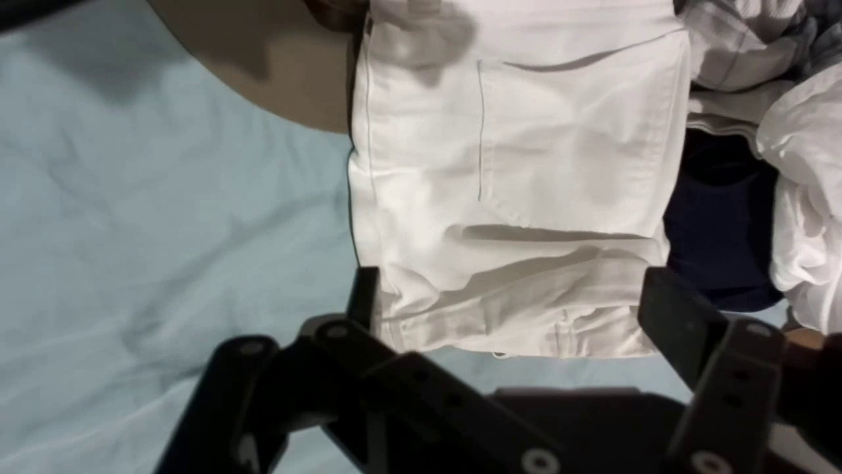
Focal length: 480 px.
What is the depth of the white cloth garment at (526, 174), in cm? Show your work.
Real size ≈ 22.9 cm
Edge pixels: (349, 167), (674, 181)
Apparent size = √((674 - 349)² + (181 - 167)²) = 325 px
Distance = focal length · real size / apparent size = 480 · 22.9 / 325 = 33.8 cm
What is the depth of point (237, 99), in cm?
31.1
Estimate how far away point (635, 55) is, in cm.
30.0
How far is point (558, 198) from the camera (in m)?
0.359
